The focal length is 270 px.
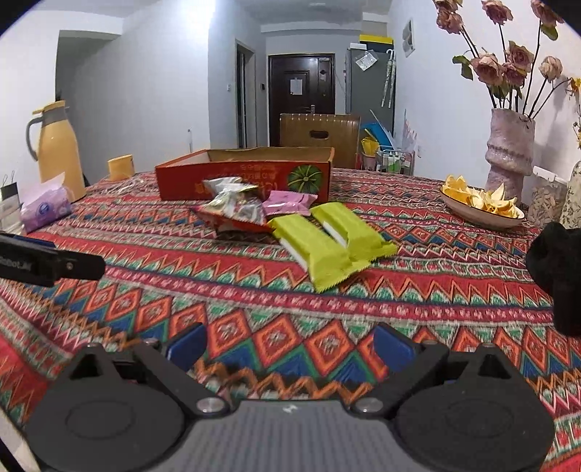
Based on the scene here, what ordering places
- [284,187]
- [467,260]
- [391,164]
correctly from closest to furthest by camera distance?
1. [467,260]
2. [284,187]
3. [391,164]

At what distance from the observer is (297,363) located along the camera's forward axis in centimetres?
16.4

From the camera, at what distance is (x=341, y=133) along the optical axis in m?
1.19

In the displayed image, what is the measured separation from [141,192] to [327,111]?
14.788ft

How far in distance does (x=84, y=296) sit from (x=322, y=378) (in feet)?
0.80

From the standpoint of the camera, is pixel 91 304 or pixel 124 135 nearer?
pixel 91 304

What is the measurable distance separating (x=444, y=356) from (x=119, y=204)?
0.61m

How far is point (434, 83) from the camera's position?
1.21 meters

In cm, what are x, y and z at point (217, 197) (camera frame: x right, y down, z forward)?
(-9.1, -7.9, 31.4)

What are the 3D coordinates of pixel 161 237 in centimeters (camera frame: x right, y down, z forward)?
(-17.6, -3.3, 33.2)

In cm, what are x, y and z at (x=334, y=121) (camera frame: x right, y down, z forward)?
(20.8, -69.3, 118.6)

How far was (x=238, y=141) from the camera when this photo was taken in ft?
11.39

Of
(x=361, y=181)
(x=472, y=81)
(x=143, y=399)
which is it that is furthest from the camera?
(x=472, y=81)

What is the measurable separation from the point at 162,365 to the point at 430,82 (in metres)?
1.93

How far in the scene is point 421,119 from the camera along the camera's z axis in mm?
1587

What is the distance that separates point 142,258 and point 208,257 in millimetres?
85

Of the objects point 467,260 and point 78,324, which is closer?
point 78,324

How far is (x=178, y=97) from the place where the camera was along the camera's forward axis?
241.6cm

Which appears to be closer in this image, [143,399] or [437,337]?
[143,399]

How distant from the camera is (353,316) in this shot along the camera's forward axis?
20.2cm

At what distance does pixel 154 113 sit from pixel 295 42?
2848 millimetres

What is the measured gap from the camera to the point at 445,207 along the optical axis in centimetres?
44.3

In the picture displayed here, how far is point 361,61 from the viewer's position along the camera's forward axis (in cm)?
231.9
